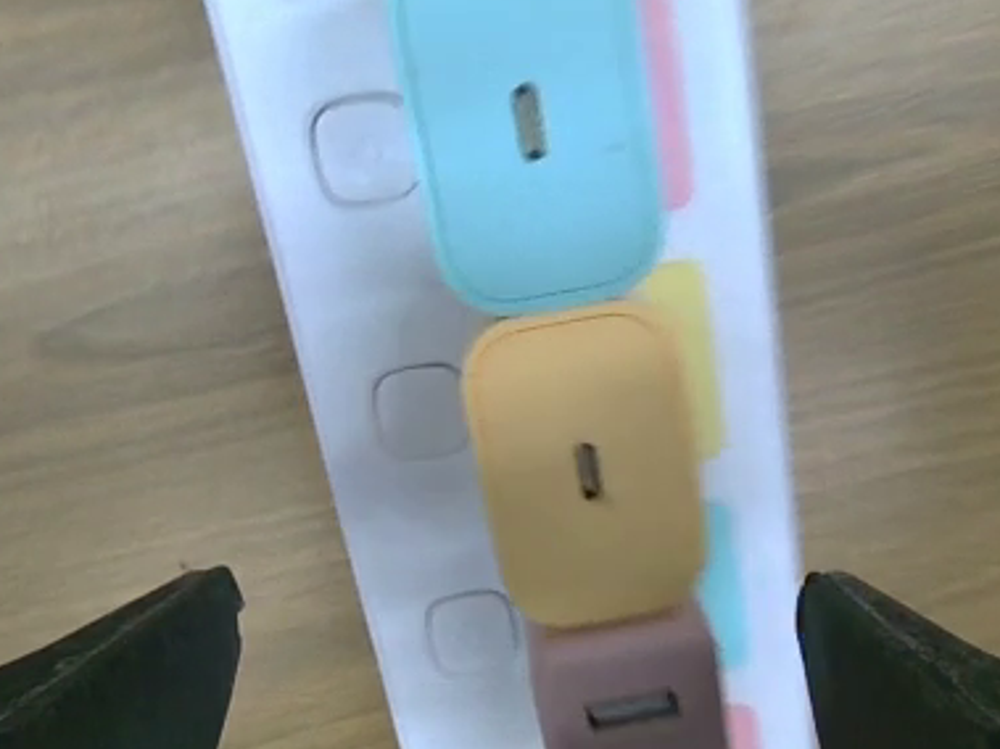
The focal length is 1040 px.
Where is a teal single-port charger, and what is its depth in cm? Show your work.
Pixel: (518, 48)
Edge pixels: (412, 132), (648, 89)
Apparent size = √((648 − 412)² + (132 − 89)²) = 240 px
True size ≈ 2.7 cm
Depth = focal length × true size ÷ apparent size = 1040 × 2.7 ÷ 240 = 11.7 cm
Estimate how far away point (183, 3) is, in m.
0.171
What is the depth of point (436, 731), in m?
0.189
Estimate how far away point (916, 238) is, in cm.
19.4
